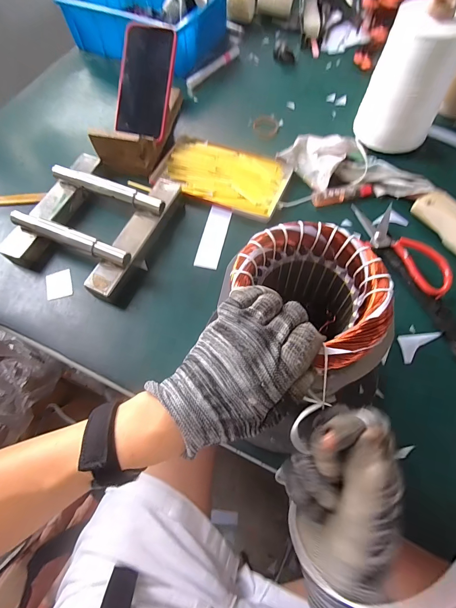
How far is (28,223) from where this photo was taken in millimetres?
420

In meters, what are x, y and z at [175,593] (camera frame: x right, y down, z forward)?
(-0.064, 0.349, 0.382)

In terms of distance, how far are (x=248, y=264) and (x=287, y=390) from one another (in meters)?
0.10

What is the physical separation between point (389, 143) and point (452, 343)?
0.32 meters

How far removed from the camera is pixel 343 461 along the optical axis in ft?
0.66

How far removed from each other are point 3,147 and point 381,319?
0.75 metres

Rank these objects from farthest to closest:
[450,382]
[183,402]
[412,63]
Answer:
[412,63]
[450,382]
[183,402]

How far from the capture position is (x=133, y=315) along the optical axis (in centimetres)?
40.4

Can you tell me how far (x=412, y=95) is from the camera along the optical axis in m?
0.43

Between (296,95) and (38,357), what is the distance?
75.1 cm

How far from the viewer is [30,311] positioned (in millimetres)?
409

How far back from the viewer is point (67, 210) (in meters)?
0.46

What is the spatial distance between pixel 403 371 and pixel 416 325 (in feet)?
0.20

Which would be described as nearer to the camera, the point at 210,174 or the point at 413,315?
the point at 413,315

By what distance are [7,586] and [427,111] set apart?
926mm

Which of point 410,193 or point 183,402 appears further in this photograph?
point 410,193

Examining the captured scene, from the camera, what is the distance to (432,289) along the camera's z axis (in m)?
0.39

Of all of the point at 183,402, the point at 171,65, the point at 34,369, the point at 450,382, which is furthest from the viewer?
the point at 34,369

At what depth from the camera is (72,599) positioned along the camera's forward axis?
39.4cm

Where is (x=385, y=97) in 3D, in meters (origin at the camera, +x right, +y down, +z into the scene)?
(0.229, -0.301, 0.462)

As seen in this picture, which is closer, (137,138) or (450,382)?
(450,382)

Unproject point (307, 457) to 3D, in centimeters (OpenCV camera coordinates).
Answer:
(5.5, 10.7, 22.1)

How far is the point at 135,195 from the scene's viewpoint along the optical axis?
429 millimetres
